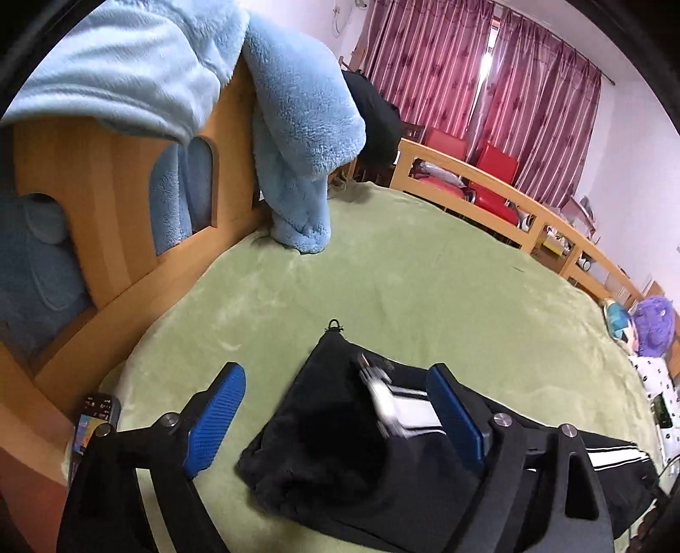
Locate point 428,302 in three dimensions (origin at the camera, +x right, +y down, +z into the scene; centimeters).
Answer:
(18.4, 1.2, 50.2)

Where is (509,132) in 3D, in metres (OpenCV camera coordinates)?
(1.508, -1.433, 1.570)

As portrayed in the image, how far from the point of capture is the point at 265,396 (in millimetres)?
271

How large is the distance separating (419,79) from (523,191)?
1385mm

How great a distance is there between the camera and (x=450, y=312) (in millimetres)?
495

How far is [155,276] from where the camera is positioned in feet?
1.001

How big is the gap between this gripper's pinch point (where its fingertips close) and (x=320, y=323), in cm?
26.0

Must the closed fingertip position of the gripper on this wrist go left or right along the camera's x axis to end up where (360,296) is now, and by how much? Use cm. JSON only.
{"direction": "right", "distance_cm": 4.4}

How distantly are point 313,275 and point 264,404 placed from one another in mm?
268

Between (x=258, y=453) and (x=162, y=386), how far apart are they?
0.425ft

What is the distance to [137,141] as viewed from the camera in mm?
184

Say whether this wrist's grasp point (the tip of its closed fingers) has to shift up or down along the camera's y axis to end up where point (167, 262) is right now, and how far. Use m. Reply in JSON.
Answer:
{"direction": "up", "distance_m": 0.085}

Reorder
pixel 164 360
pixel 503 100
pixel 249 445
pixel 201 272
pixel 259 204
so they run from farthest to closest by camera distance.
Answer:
pixel 503 100, pixel 259 204, pixel 201 272, pixel 164 360, pixel 249 445

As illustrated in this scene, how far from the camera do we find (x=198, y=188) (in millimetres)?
363

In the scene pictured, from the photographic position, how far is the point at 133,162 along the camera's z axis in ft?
0.642

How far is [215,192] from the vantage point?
0.377m

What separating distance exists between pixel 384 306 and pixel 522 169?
235.7 centimetres

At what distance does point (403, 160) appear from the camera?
93.4cm

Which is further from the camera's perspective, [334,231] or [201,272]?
[334,231]

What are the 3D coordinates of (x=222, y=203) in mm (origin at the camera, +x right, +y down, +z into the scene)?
(-196, -159, 401)

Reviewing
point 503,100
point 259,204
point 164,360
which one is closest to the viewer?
point 164,360

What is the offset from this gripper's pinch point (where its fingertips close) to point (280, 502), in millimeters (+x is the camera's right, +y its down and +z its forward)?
(-47, 142, 41)

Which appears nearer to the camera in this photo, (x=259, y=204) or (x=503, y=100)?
(x=259, y=204)

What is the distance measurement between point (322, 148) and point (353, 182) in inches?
26.05

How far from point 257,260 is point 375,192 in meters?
0.666

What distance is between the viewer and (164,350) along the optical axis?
26.2cm
